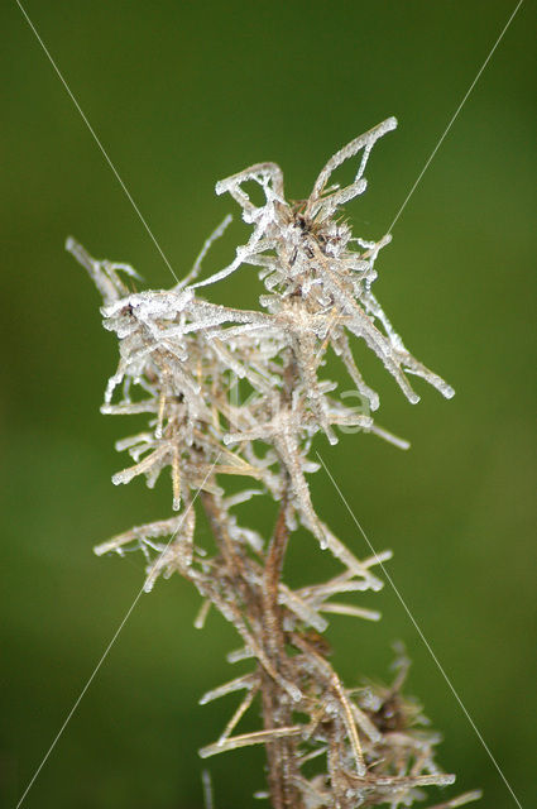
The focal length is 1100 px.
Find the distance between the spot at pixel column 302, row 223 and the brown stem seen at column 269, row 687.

around 5.9 cm

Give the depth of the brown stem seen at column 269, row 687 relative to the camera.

around 14.1 cm

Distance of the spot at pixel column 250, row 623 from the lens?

around 14.3 cm

